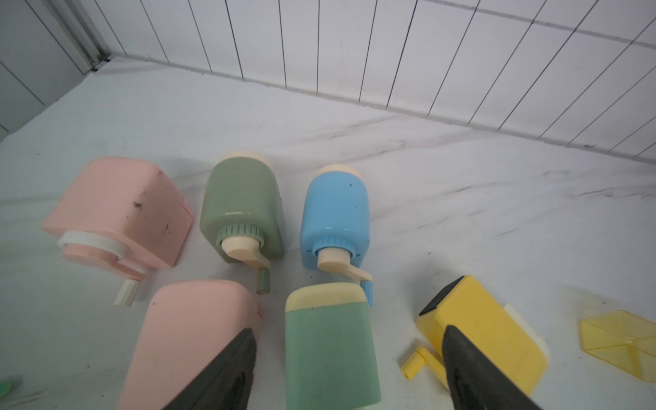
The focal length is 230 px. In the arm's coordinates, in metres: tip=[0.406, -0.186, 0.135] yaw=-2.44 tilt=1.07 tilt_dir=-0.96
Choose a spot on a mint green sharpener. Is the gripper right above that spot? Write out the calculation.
Mint green sharpener: pixel (330, 348)
Going straight down, the gripper lands at: (329, 345)
Error right in the image ≈ 0.000 m
Error up in the image ≈ -0.001 m
Image right, in the arm's axes = (cos(yaw), sin(yaw)) = (cos(-2.44), sin(-2.44)) = (-0.764, -0.645)
Image up, in the arm's axes = (-sin(yaw), cos(yaw)) = (0.645, -0.764)
Move = error right · image right + error up · image up = 0.000 · (-0.764, -0.645) + (-0.001) · (0.645, -0.764) = (-0.001, 0.001) m
Target = tip + move = (0.406, -0.186) + (-0.001, 0.001) = (0.405, -0.185) m
Length of the move = √((-0.001)² + 0.001²) = 0.001 m
Lined up (within 0.02 m)? 0.001 < 0.02, so yes
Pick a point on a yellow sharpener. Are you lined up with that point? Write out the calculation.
Yellow sharpener: pixel (486, 333)
Going straight down, the gripper lands at: (329, 345)
Error right in the image ≈ 0.120 m
Error up in the image ≈ 0.011 m
Image right, in the arm's axes = (cos(yaw), sin(yaw)) = (cos(-2.44), sin(-2.44)) = (-0.764, -0.645)
Image up, in the arm's axes = (-sin(yaw), cos(yaw)) = (0.645, -0.764)
Move = error right · image right + error up · image up = 0.120 · (-0.764, -0.645) + 0.011 · (0.645, -0.764) = (-0.085, -0.086) m
Target = tip + move = (0.406, -0.186) + (-0.085, -0.086) = (0.321, -0.272) m
Length of the move = √((-0.085)² + (-0.086)²) = 0.121 m
Lined up (within 0.02 m)? 0.121 ≥ 0.02, so no
